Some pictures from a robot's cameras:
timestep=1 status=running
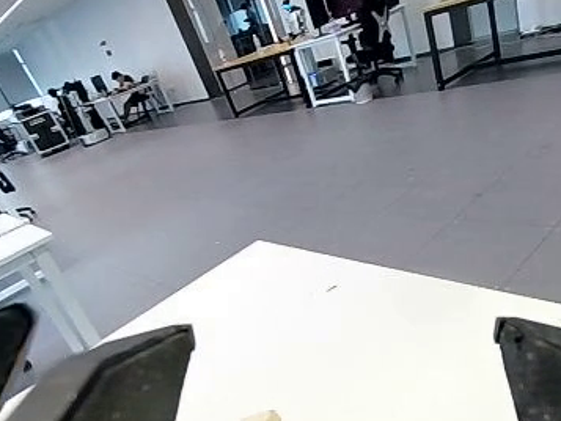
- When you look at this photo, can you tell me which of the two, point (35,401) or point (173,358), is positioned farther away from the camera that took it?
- Point (173,358).
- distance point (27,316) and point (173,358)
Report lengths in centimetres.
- 7.7cm.
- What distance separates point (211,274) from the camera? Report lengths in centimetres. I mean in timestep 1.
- 74.2cm.
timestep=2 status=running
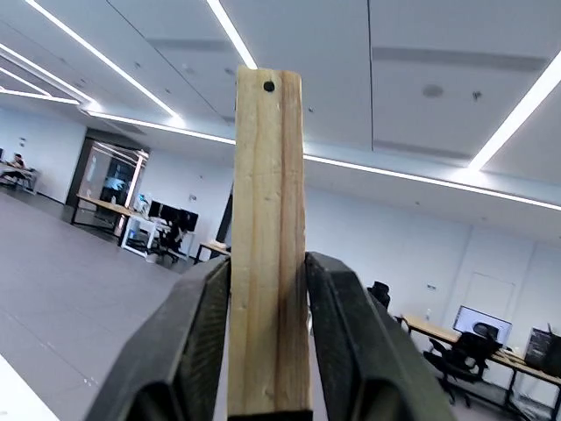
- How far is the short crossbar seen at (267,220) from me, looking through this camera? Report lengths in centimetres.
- 10.0cm.
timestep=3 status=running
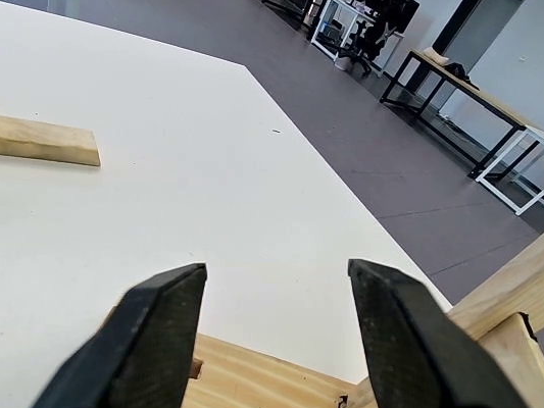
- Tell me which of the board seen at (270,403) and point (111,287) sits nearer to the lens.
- The board seen at (270,403).
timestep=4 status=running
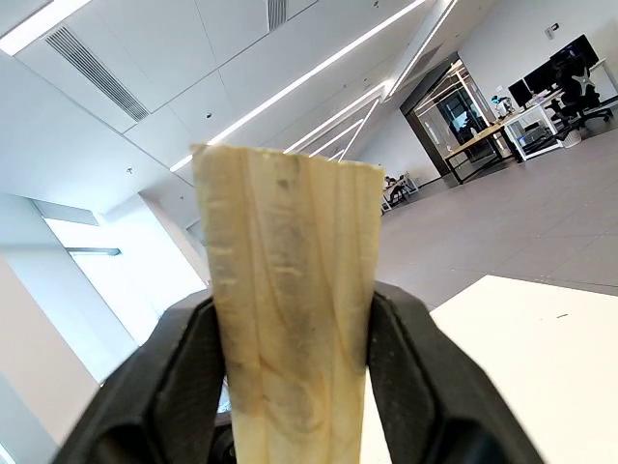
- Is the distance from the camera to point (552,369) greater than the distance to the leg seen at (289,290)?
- Yes.
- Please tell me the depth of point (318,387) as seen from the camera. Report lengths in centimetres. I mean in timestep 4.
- 8.0cm.
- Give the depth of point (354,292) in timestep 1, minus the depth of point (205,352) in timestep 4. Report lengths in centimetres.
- 45.7cm.
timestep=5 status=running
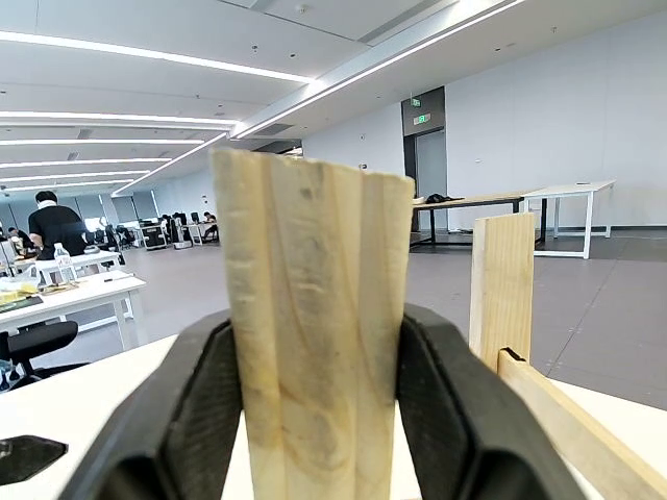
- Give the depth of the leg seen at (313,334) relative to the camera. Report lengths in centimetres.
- 7.4cm.
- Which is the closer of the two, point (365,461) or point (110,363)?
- Point (365,461).
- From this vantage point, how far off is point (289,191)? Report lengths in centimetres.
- 6.8cm.
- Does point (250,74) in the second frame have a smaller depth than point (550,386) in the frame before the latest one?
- Yes.
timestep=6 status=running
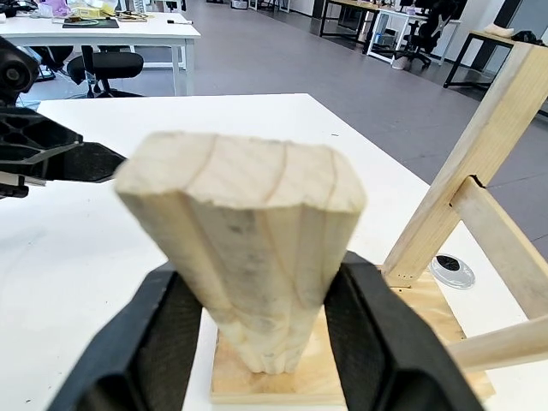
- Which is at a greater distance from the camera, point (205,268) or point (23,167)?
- Point (23,167).
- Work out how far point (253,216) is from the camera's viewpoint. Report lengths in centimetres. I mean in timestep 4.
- 7.0cm.
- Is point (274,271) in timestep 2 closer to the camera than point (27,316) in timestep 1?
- Yes.
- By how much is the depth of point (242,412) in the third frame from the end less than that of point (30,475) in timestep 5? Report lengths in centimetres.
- 11.6cm.
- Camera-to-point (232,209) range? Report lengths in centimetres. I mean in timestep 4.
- 6.9cm.
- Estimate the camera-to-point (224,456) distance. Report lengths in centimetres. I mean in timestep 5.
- 7.2cm.
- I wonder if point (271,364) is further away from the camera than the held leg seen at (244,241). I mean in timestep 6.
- Yes.
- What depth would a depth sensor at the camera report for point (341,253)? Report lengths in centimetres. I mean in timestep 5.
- 7.2cm.
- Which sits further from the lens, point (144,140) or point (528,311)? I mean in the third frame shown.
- Point (144,140).
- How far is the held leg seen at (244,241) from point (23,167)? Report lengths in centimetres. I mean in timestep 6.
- 18.3cm.
